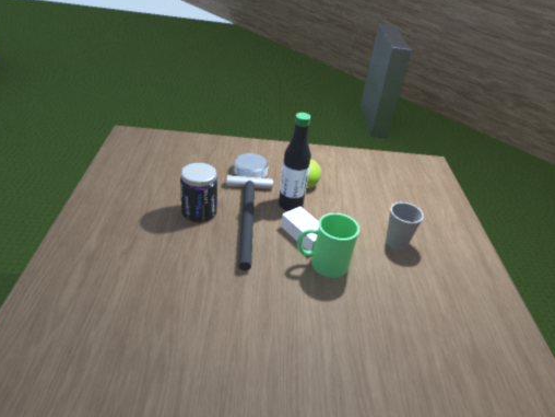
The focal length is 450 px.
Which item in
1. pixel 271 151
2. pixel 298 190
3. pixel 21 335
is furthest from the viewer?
pixel 271 151

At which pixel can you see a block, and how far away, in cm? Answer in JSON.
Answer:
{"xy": [299, 223], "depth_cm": 96.3}

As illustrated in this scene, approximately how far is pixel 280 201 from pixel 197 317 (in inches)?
14.42

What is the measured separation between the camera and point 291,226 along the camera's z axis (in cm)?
97.3

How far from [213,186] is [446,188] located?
2.110 feet

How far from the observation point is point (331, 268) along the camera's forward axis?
2.894ft

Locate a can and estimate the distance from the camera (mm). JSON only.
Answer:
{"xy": [251, 165], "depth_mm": 1128}

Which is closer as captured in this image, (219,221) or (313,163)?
(219,221)

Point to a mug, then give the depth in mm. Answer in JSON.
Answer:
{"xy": [330, 248], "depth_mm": 854}

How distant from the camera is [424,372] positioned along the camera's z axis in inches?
29.19

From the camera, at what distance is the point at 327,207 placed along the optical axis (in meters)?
1.080

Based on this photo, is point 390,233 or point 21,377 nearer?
point 21,377

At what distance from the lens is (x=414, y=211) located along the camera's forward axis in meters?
0.970

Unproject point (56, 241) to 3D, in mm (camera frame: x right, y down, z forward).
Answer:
(-433, 64, 908)

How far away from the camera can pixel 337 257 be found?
86.3 cm

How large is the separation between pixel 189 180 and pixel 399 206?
452 mm

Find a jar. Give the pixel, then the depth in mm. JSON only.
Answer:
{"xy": [199, 192], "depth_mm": 935}

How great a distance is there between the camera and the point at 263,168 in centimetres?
112.8

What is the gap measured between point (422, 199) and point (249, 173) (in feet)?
1.474

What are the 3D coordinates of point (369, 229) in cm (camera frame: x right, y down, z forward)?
(21.4, 4.8, 102.9)

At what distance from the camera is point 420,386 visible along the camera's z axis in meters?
0.720
